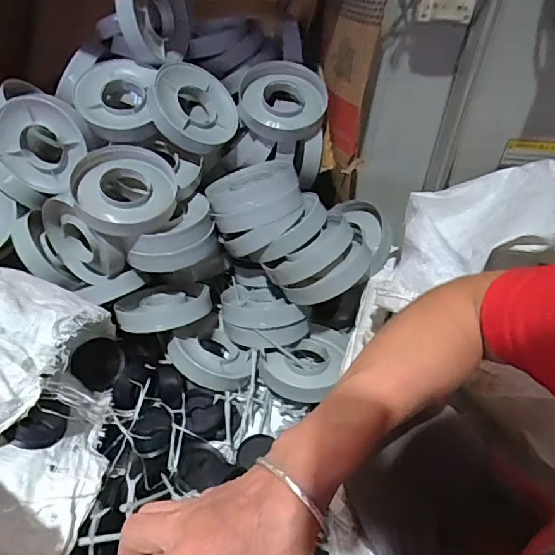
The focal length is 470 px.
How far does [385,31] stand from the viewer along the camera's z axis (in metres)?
0.762

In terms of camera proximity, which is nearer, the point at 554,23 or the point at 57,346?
the point at 57,346

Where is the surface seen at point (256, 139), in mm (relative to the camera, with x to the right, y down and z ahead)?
(-38, -253, 870)

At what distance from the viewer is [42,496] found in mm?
545

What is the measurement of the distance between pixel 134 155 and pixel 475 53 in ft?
1.937

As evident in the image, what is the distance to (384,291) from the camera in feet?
2.023

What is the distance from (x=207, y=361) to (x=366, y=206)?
0.388 meters

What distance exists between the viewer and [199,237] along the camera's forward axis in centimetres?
77.5

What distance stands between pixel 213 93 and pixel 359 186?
32.6cm

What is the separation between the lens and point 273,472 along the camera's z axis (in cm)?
29.5

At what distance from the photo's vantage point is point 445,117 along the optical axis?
3.107 ft

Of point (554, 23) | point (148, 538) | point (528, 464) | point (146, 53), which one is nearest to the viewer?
point (148, 538)

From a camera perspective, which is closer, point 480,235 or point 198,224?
point 480,235

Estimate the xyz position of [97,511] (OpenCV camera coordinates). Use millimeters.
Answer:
(-212, 274, 557)

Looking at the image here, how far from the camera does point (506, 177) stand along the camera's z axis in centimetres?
74.9

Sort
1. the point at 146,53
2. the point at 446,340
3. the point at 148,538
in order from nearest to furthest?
the point at 148,538, the point at 446,340, the point at 146,53

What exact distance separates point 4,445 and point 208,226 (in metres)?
0.431

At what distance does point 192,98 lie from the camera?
888 mm

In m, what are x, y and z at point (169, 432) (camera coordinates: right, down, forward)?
(-0.156, 0.222, 0.683)

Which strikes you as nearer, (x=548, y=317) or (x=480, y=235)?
(x=548, y=317)

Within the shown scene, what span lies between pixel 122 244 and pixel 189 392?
0.257m

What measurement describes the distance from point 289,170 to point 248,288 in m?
0.225

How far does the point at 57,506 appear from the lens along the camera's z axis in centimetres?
54.3
